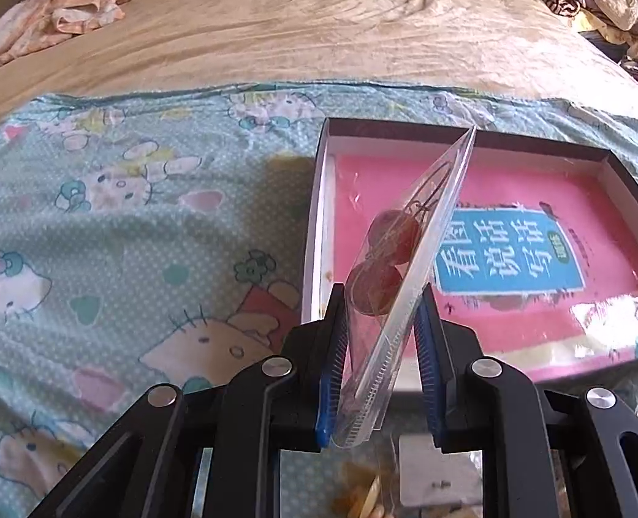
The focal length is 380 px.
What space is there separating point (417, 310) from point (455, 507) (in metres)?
0.13

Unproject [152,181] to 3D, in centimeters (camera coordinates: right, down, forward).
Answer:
(-14.2, -6.0, 29.3)

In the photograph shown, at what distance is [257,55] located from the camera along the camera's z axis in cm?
46.4

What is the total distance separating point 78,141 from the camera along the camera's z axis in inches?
13.02

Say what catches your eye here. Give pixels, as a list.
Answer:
- clear packet (411, 269)

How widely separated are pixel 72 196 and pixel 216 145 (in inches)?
5.66

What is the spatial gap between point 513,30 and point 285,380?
90.7 centimetres

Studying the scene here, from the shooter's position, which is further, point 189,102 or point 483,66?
point 483,66

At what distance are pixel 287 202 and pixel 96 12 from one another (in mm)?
793

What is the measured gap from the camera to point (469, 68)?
0.48 m

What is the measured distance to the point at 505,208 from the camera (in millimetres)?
283

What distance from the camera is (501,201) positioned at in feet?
0.96

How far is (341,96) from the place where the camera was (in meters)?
0.39

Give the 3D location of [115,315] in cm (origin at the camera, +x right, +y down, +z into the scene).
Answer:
(-13.6, 4.1, 22.4)

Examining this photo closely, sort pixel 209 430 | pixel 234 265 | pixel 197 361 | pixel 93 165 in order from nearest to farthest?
pixel 209 430, pixel 197 361, pixel 234 265, pixel 93 165

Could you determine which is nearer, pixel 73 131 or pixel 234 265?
pixel 234 265

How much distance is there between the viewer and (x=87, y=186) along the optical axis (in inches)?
11.24

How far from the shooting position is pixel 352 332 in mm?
115
